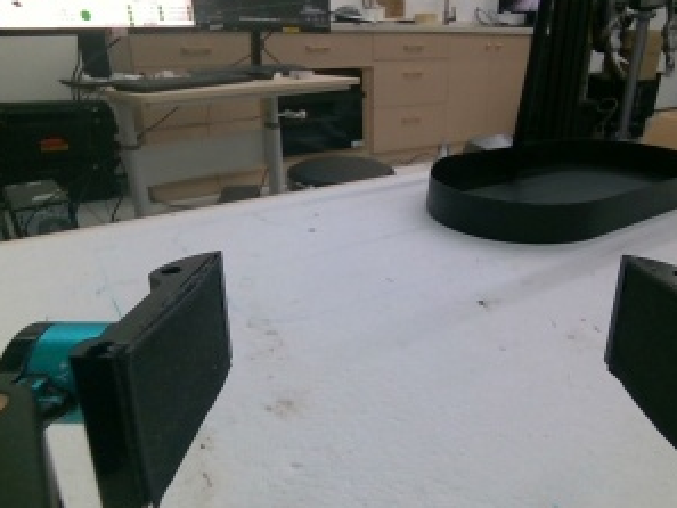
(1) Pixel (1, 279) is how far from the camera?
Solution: About 318 mm.
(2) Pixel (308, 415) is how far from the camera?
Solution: About 196 mm.
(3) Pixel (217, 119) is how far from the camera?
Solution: About 2447 mm.
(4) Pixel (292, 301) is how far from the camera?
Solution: About 281 mm.
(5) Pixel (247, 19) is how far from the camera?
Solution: About 1817 mm.
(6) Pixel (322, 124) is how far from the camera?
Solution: About 2683 mm.
